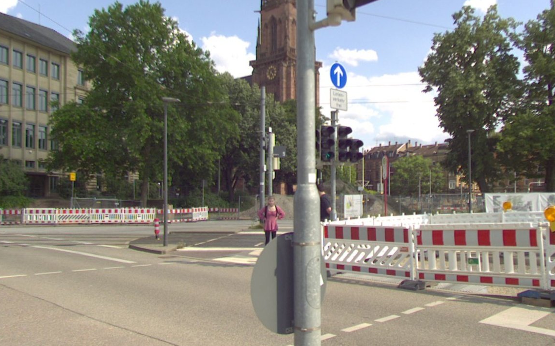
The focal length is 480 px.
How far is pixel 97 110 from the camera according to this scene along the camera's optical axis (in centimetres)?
5055

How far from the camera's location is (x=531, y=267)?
11.0m

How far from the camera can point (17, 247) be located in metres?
18.3

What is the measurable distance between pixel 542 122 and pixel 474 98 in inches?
239

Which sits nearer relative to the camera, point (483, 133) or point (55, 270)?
point (55, 270)

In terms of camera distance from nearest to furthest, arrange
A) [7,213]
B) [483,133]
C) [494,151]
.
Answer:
[7,213] → [483,133] → [494,151]

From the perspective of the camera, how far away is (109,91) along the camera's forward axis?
47015 mm

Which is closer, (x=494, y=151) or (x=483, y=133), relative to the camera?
(x=483, y=133)

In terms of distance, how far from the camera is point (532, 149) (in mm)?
43871

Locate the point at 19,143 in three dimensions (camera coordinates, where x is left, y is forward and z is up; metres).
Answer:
(29.49, 56.95, 3.26)

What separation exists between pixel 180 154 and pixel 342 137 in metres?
38.4

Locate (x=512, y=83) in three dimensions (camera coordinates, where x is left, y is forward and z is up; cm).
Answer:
(-2398, 4866, 891)

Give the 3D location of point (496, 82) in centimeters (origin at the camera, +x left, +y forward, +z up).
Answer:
(-2059, 4489, 824)

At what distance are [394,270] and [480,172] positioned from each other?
37621 mm

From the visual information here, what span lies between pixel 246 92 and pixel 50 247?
133 ft

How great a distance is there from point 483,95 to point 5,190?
41960mm

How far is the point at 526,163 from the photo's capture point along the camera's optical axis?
152 feet

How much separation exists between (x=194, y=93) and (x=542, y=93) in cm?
3545

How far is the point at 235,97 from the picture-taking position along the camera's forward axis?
5858cm

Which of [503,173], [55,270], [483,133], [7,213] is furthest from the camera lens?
[503,173]

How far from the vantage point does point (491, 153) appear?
47.1 m

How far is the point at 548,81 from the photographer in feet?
153

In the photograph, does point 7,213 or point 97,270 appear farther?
point 7,213
